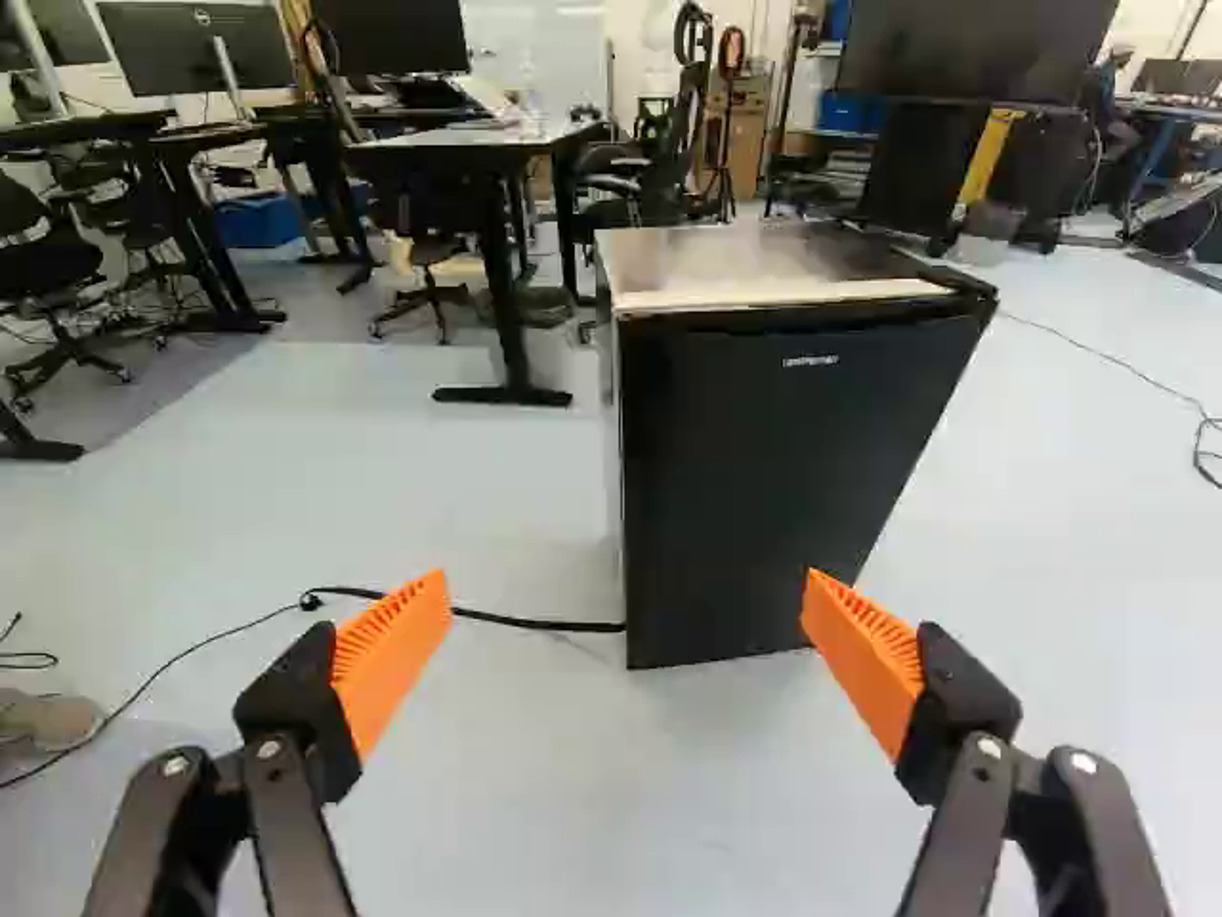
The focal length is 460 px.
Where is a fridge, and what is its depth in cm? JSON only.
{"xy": [802, 459], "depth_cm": 66.1}
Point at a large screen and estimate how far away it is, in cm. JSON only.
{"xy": [974, 41], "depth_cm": 236.4}
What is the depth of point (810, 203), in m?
4.196
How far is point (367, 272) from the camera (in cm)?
306.6
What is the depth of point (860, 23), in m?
2.659
